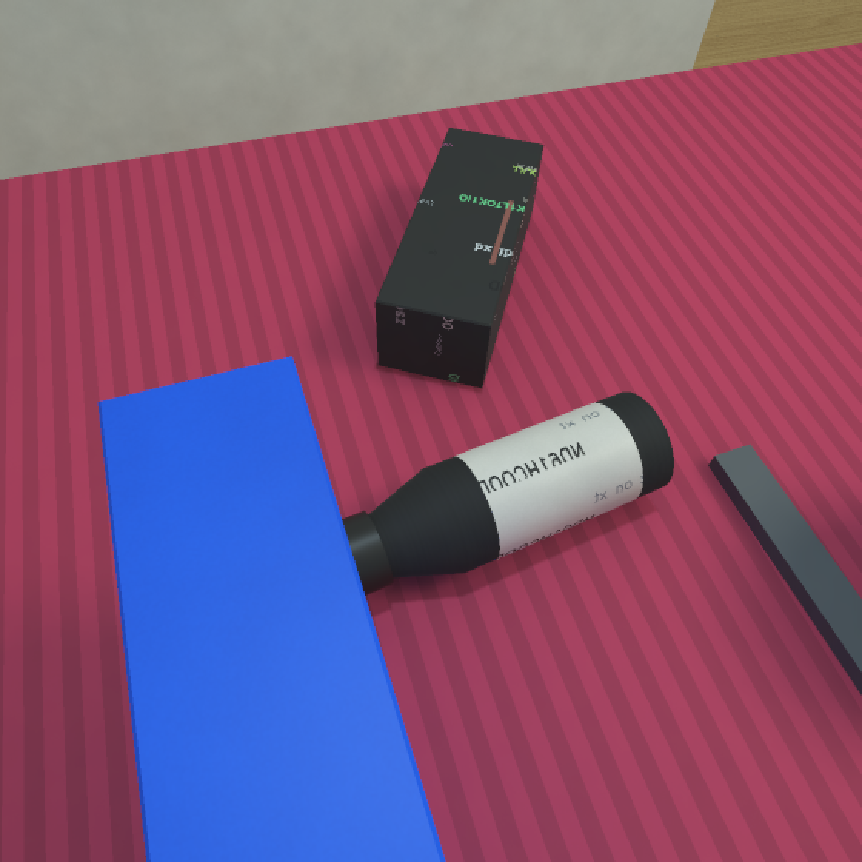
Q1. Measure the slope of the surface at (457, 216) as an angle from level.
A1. roughly 0 deg

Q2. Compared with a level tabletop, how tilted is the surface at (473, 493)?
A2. roughly 10 deg

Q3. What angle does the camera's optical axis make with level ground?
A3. roughly 56 deg

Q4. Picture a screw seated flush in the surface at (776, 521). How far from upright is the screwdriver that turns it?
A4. roughly 0 deg

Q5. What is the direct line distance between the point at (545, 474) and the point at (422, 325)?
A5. roughly 9.3 cm

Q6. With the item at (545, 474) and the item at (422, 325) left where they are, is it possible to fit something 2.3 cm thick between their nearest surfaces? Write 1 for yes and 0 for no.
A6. 1

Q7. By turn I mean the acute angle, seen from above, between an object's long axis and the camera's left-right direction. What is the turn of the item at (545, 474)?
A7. roughly 25 deg

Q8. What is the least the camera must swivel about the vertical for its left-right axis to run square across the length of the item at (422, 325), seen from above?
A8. roughly 12 deg

